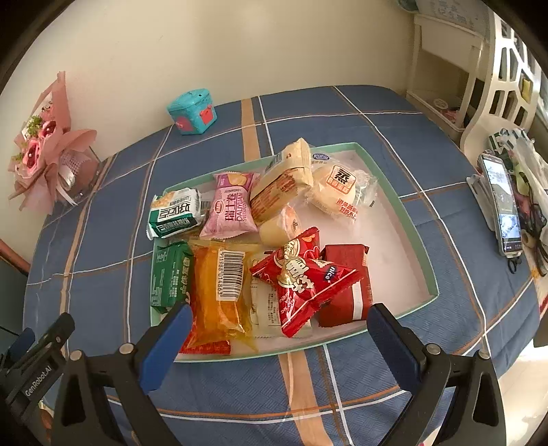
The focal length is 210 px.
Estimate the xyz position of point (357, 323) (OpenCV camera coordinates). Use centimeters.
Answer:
(7.6, 7.8, 18.0)

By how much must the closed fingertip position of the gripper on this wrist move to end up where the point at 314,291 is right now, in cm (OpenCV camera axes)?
(2.5, 0.0, 1.7)

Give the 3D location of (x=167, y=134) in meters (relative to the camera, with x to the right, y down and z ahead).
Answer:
(-0.270, -0.262, 0.416)

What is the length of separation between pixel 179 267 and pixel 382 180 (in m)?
0.254

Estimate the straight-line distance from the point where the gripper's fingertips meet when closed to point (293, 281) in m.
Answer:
0.022

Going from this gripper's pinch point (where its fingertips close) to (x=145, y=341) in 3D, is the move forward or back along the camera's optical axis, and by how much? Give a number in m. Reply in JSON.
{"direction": "back", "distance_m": 0.064}

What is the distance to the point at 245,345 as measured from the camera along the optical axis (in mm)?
185

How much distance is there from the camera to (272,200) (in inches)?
8.23

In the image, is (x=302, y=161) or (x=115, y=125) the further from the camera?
(x=115, y=125)

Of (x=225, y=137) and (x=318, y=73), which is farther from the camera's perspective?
(x=318, y=73)

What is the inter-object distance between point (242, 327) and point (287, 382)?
0.071 metres

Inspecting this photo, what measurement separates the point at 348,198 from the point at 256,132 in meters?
0.230

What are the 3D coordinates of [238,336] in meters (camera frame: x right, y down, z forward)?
(-0.033, 0.080, 0.162)

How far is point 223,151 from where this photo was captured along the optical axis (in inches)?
12.98

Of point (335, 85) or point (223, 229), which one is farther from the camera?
point (335, 85)

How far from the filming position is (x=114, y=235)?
285mm

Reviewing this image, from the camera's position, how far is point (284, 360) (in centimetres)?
17.6

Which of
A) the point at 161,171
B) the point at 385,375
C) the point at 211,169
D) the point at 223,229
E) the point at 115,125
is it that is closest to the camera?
the point at 385,375

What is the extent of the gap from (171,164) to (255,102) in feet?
0.816

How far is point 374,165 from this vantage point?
23.9 centimetres

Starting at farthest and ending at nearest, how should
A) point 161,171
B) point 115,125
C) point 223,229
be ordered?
point 115,125 > point 161,171 > point 223,229

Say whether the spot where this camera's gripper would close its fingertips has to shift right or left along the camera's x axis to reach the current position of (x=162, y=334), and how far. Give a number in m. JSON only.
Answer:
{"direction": "left", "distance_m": 0.049}

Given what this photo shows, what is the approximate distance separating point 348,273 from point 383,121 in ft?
1.172

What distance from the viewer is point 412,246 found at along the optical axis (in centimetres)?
19.5

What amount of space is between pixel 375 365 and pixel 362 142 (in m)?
0.317

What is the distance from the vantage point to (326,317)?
179 millimetres

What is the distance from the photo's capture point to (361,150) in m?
0.255
